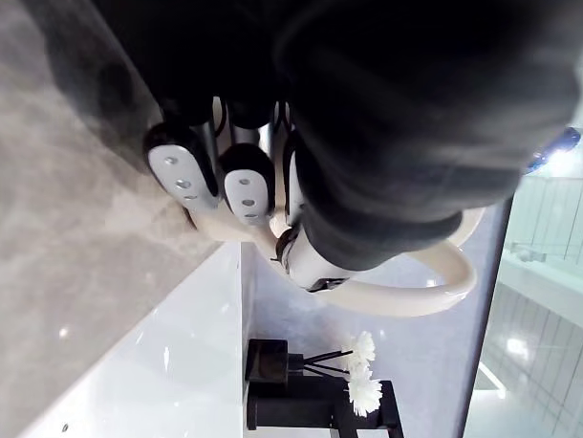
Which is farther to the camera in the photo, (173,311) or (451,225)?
(173,311)

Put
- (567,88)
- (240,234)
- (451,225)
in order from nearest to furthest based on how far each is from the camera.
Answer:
(567,88), (451,225), (240,234)

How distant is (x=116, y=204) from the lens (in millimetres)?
81

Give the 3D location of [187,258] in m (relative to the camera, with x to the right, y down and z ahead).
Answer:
(-0.053, 0.021, 0.148)

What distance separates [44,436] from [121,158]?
0.673 feet

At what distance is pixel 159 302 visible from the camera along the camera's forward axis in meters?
0.12

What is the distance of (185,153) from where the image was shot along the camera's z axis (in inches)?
3.36

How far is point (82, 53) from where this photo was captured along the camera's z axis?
64mm

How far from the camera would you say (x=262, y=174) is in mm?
95

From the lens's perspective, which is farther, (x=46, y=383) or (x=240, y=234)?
(x=240, y=234)

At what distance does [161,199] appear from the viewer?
109mm

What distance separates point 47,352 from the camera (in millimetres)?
60

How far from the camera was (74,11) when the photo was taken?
0.06 metres

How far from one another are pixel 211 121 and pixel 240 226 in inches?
2.47

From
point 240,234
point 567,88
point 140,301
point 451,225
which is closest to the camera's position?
point 567,88

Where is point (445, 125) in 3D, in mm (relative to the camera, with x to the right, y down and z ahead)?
(23, -14, 43)

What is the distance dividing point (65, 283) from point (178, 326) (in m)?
0.18

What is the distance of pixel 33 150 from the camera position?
5.4 cm

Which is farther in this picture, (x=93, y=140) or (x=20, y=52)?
(x=93, y=140)

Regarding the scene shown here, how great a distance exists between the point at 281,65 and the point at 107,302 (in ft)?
0.25

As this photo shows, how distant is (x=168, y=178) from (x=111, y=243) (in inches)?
1.05

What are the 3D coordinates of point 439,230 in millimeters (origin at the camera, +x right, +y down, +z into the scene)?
(33, 3, 63)

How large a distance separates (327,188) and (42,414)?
80 mm
